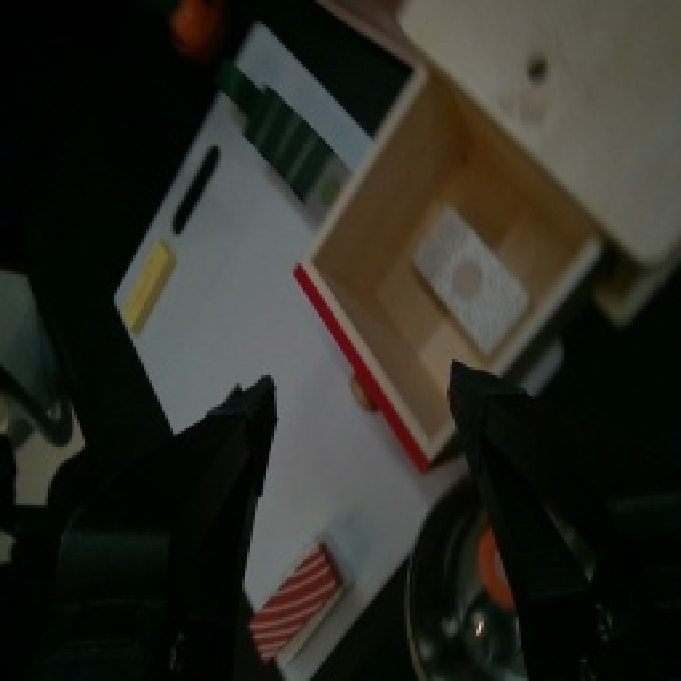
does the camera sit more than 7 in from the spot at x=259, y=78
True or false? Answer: True.
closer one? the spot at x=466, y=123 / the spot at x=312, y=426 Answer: The spot at x=466, y=123.
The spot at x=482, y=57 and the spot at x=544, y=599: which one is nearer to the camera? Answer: The spot at x=544, y=599.
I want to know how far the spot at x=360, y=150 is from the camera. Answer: Approx. 13 in.
